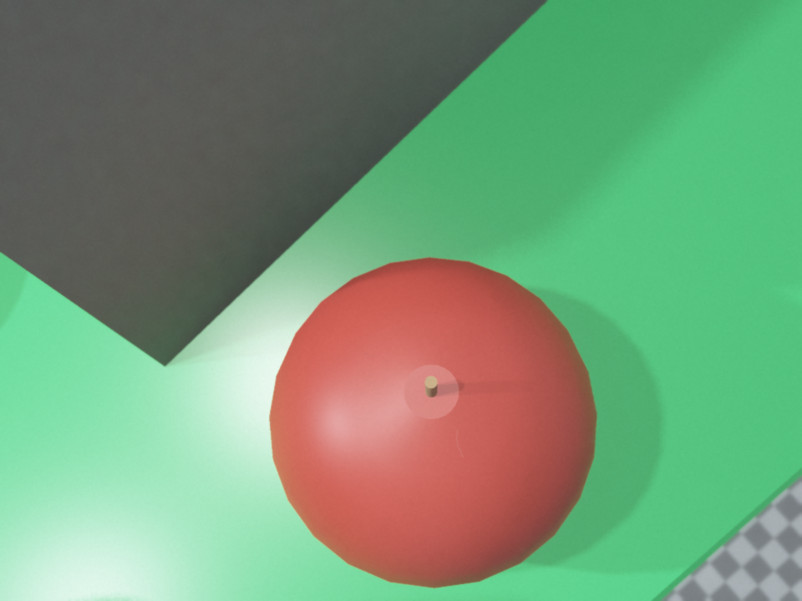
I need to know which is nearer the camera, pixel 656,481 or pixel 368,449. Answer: pixel 368,449
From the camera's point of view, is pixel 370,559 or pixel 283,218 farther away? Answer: pixel 283,218
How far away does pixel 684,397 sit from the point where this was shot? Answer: around 250 millimetres
